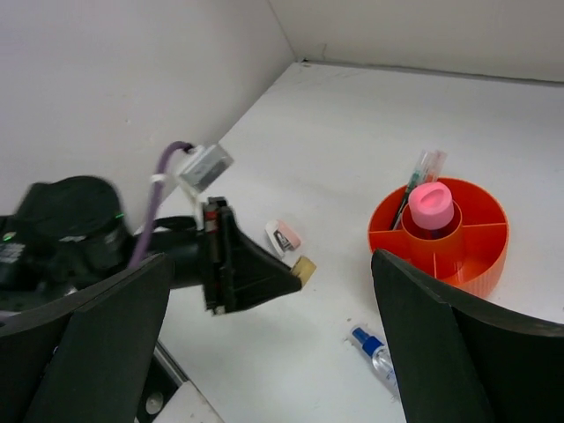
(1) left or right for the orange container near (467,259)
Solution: right
